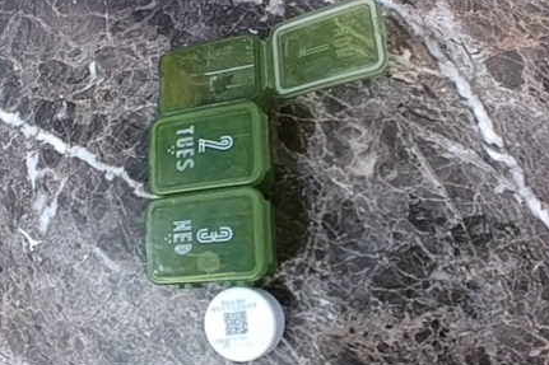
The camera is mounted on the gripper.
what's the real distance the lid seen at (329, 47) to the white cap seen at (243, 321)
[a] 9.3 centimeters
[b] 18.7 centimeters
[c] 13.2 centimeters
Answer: [a]
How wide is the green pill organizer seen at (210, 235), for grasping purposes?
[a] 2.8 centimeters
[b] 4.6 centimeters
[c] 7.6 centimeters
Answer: [a]
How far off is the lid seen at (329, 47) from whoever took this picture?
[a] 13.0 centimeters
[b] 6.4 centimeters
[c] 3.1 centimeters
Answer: [a]
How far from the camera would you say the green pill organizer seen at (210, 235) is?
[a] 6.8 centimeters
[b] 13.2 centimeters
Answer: [b]
